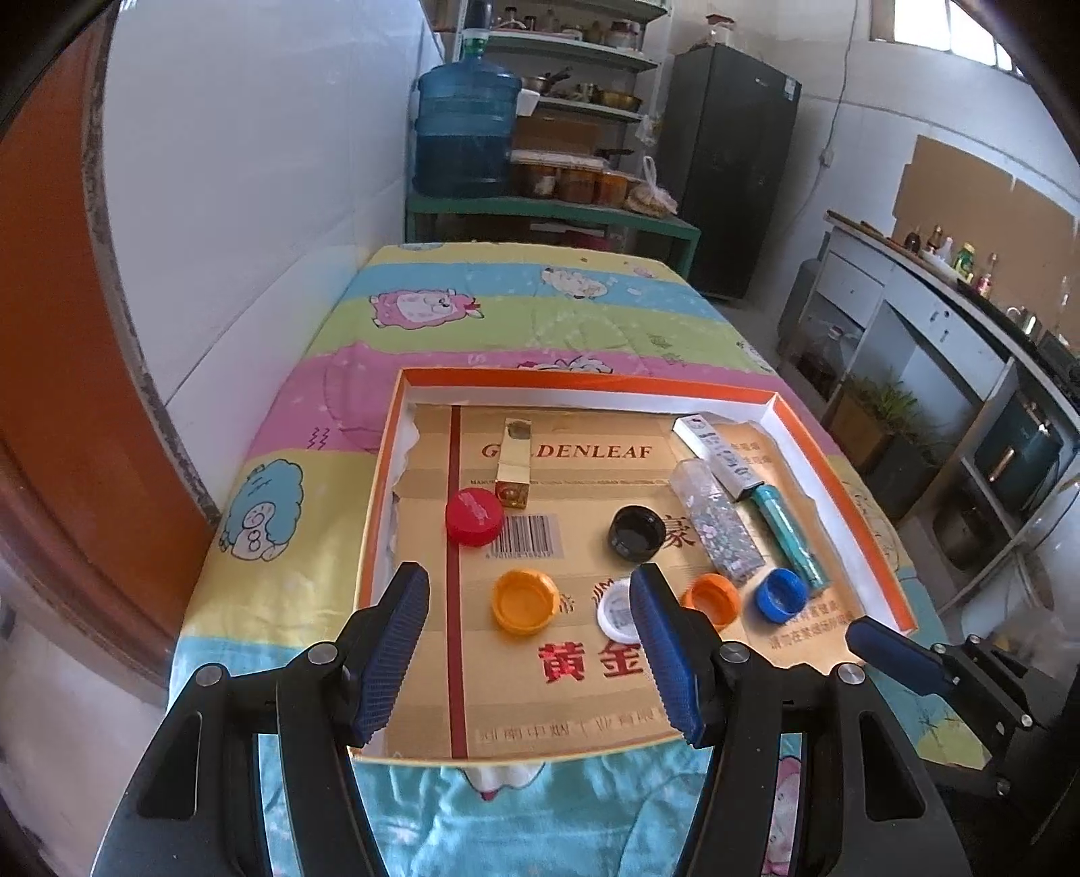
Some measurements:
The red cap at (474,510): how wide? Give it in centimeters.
roughly 2.9 centimeters
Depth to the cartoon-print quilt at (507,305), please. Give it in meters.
roughly 0.428 meters
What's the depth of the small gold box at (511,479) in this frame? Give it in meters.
roughly 0.216 meters
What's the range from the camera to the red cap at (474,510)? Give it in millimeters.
roughly 206 millimeters
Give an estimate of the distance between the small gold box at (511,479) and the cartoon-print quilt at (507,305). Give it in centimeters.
roughly 27.7 centimeters
